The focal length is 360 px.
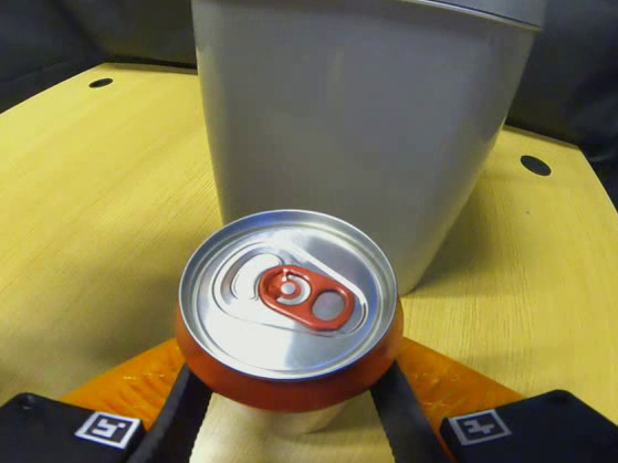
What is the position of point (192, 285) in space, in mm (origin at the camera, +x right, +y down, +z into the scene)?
(-32, 18, 96)

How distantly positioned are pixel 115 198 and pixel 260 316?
0.340 meters

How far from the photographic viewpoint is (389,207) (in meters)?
0.217

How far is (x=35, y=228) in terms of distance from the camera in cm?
30.9

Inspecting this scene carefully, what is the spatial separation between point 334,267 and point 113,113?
0.568 m

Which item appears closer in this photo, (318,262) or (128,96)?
(318,262)

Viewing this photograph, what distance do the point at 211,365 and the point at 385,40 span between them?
0.520 feet

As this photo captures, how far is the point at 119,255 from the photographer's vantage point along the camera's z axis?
0.302m

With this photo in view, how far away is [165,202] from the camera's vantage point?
359 millimetres

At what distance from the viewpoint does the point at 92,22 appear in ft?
1.678

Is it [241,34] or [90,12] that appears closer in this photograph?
[241,34]

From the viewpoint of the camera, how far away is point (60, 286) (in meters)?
0.266

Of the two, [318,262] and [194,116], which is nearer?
[318,262]

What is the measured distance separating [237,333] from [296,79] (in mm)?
140

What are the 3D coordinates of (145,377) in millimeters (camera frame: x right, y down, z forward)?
(-54, 59, 103)

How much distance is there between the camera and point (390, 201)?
0.213 metres

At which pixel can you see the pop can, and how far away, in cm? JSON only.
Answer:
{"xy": [287, 306], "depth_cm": 9.2}

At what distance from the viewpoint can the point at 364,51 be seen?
143 millimetres
